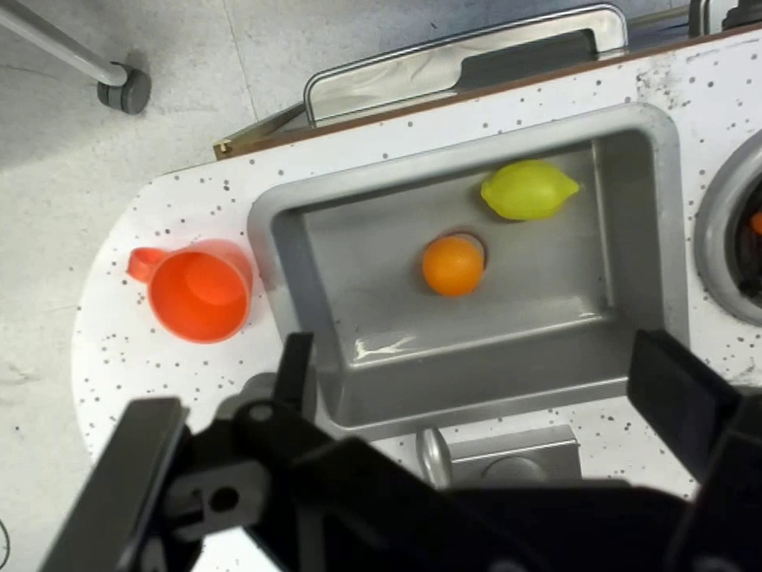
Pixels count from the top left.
Input: Camera-frame coordinates of the cup (x right, y down, z forward), in cm?
Output: (-11.2, -0.6, 35.9)
Input: What is the position of the yellow-green lemon toy expressed in the camera frame? Axes: x right, y down, z forward. Answer in cm.
Output: (9.1, -5.9, 35.5)
Input: Determine the vector, in cm, from the camera's origin to the small orange ball, with components along x right, y down, z forward.
Output: (4.9, -1.9, 37.8)
